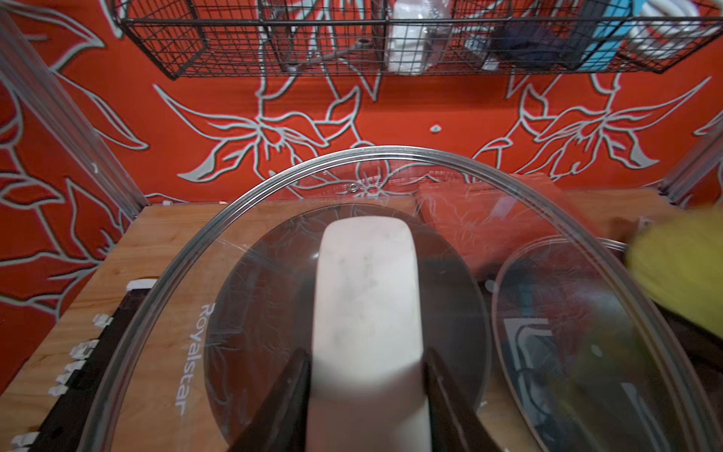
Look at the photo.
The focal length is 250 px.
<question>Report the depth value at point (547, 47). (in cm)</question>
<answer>27.4</answer>
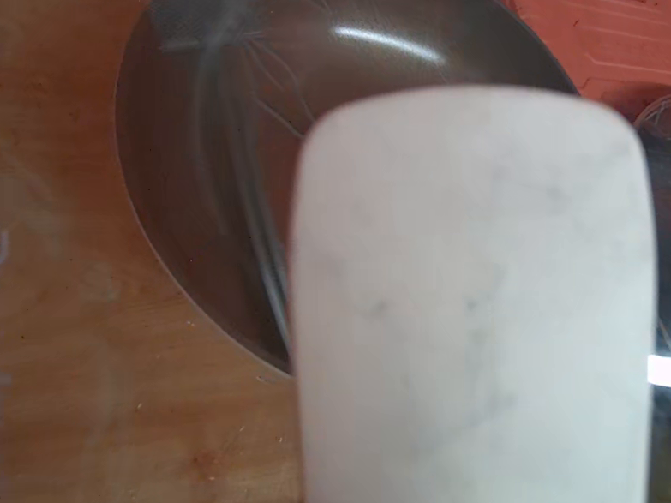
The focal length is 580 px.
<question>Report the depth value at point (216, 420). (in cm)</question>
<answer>34.6</answer>
